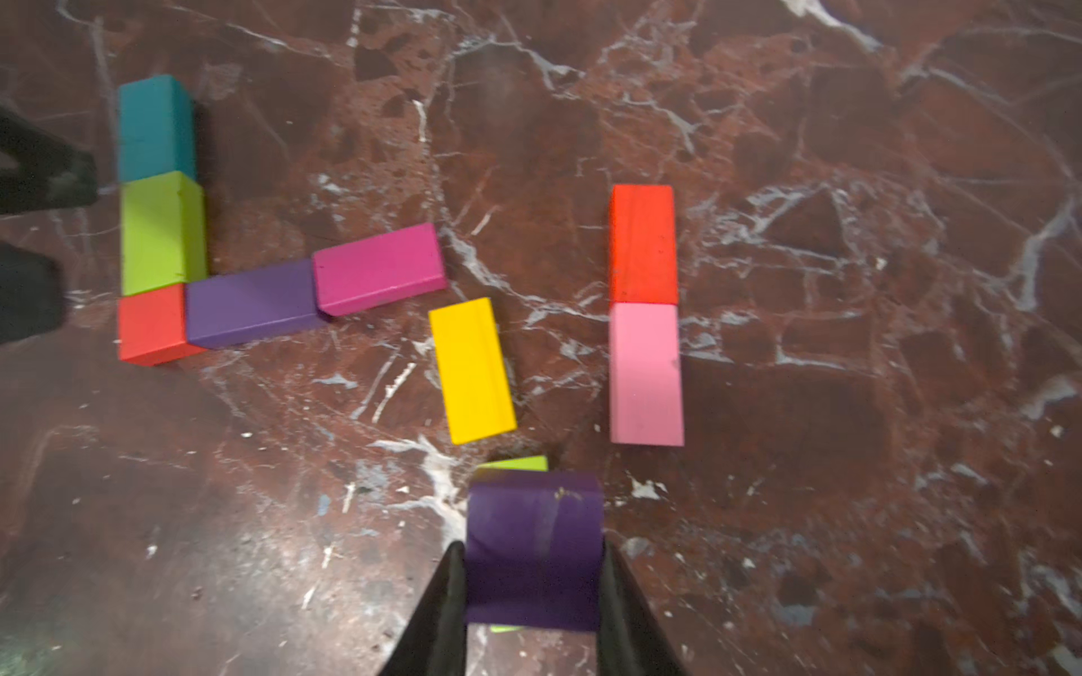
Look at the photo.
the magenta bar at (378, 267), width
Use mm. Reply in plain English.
Probably around 31 mm.
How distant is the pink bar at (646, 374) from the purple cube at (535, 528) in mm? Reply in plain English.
It's about 103 mm.
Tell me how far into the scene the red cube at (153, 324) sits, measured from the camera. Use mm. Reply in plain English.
179 mm from the camera.
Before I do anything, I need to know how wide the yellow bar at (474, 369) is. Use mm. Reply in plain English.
30 mm, roughly.
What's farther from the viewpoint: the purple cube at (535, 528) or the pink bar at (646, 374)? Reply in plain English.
The pink bar is deeper.
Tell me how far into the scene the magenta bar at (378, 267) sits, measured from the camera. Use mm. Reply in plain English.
It's 185 mm away.
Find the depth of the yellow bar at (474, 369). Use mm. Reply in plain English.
173 mm, roughly.
